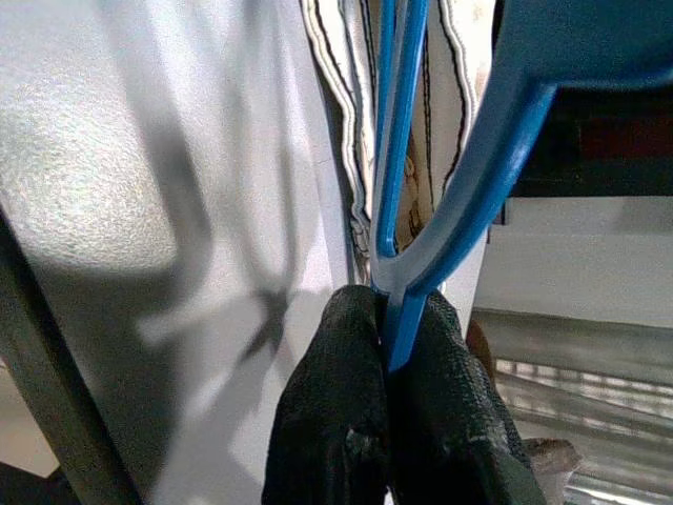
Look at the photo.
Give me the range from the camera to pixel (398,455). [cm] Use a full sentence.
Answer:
The z-distance from the camera to pixel (398,455) is 6.5 cm.
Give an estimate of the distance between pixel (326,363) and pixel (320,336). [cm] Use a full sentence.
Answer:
Measured point to point, pixel (326,363) and pixel (320,336) are 0.7 cm apart.
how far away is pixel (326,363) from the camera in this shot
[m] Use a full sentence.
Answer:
Measured from the camera, pixel (326,363) is 0.065 m away.
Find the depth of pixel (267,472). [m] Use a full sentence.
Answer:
The camera sees pixel (267,472) at a depth of 0.063 m.
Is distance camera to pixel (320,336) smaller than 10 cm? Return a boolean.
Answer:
true
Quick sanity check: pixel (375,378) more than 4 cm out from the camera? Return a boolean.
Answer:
true
